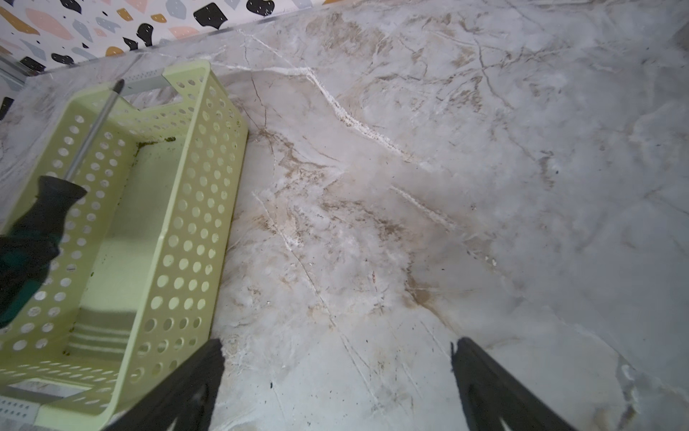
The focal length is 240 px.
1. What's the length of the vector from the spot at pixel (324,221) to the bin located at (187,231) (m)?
0.122 meters
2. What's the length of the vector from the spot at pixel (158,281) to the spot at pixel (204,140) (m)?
0.124 meters
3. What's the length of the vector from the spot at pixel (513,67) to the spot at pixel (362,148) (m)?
0.172 meters
